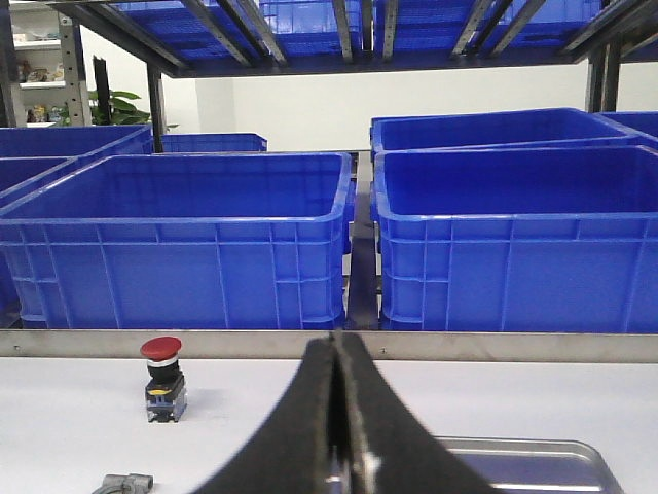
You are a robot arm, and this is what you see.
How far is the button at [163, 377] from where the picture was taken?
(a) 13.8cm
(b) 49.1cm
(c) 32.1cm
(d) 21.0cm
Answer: (b)
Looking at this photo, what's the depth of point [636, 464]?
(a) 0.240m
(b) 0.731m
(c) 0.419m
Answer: (c)
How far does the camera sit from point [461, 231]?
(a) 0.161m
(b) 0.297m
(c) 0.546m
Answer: (c)
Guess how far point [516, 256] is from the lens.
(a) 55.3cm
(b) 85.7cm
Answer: (a)
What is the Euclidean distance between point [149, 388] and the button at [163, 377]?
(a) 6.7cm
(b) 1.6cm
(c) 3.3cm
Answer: (b)
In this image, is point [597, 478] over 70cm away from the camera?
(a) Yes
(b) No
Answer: (b)
